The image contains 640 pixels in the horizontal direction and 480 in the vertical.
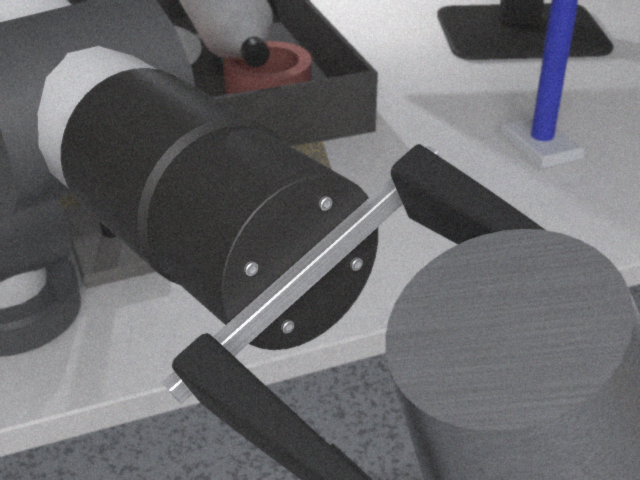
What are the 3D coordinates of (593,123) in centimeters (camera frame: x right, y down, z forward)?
(32.1, -13.7, 107.4)

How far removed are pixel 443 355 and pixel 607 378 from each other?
0.037 metres

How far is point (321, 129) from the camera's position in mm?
1030

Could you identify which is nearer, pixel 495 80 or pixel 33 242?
pixel 33 242

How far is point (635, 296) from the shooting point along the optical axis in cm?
190.0

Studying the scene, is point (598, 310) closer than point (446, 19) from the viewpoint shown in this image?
Yes

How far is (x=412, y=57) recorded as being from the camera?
1220 mm

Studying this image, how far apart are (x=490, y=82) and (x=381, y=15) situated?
251mm

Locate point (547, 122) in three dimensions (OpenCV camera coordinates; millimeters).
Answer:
(247, -128, 994)

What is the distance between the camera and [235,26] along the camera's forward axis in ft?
3.367

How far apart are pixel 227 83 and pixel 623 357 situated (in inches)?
37.01

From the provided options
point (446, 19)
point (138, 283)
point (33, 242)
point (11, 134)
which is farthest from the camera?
point (446, 19)

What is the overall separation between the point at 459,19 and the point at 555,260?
1.139 meters

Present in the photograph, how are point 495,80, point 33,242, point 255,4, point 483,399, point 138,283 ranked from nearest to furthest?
1. point 483,399
2. point 33,242
3. point 138,283
4. point 255,4
5. point 495,80

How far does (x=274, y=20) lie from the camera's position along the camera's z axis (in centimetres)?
131.3

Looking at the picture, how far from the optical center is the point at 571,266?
21.1 cm

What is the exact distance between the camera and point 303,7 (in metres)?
1.197

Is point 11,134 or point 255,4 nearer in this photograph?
point 11,134

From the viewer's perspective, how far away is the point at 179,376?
293 mm

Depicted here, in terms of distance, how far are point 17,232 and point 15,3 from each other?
29.1cm

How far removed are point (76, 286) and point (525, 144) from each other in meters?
0.509

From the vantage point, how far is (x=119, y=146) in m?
0.351

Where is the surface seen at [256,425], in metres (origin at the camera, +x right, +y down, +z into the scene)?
(-0.018, 0.053, 0.263)
